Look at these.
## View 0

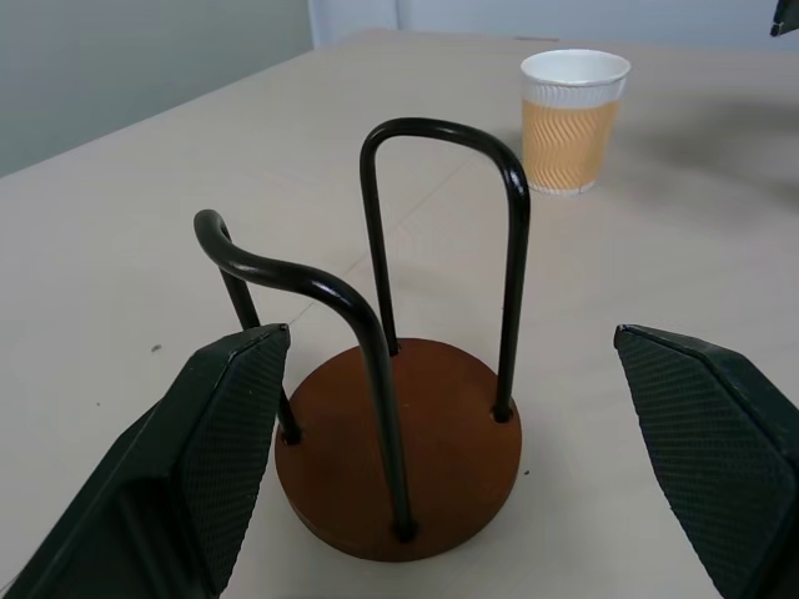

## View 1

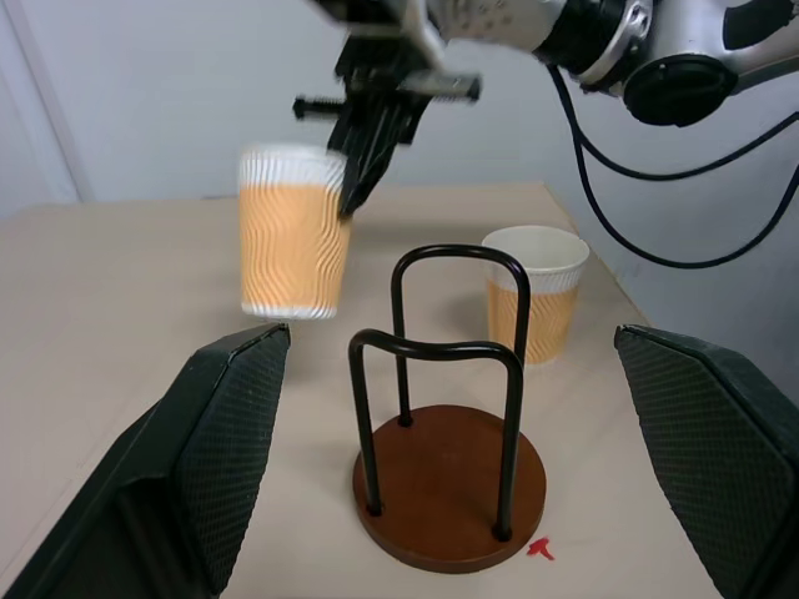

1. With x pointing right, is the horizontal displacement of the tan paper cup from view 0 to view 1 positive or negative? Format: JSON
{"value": "negative"}
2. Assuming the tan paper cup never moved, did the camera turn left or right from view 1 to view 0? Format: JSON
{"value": "left"}
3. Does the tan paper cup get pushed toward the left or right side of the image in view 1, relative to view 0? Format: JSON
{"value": "left"}
